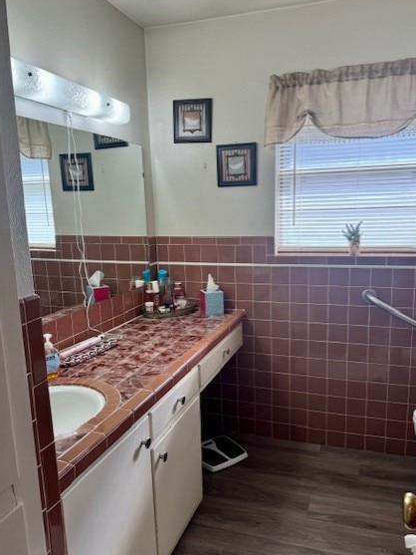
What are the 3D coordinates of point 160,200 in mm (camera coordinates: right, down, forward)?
(-296, -480, 2725)

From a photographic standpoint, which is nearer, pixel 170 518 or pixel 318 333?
pixel 170 518

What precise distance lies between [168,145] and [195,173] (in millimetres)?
241

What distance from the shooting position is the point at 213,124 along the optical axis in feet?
8.37

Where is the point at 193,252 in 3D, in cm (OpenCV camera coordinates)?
(-9, -15, 270)

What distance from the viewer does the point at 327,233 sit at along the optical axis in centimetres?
247

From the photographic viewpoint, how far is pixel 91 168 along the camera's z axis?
2138mm

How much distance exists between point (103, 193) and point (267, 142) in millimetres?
907

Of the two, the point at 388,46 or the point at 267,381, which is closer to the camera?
the point at 388,46

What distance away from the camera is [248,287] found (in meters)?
2.62

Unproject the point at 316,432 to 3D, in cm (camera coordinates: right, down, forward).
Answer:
(68, 96, 262)

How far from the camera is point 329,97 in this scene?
87.4 inches

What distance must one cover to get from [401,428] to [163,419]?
62.3 inches

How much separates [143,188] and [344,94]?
1218 millimetres

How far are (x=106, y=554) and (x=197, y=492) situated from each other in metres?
0.80

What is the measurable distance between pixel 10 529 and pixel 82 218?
1515mm

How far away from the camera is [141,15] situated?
7.92ft

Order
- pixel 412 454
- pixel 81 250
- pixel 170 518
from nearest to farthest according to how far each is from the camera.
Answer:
pixel 170 518, pixel 81 250, pixel 412 454

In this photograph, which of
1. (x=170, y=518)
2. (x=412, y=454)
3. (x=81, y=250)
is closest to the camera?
(x=170, y=518)

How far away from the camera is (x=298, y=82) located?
2275 mm

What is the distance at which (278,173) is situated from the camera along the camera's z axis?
248 centimetres

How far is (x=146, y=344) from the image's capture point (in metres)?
2.02
